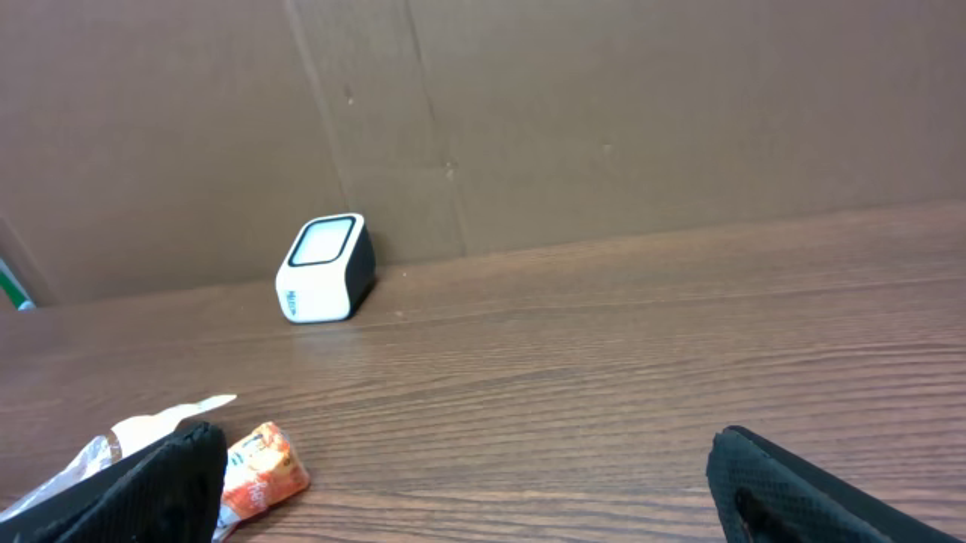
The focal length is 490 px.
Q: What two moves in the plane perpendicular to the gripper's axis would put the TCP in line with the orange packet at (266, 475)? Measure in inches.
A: 5.4 inches left and 7.1 inches down.
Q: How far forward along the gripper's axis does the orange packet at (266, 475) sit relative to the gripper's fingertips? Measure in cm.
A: 15.7 centimetres.
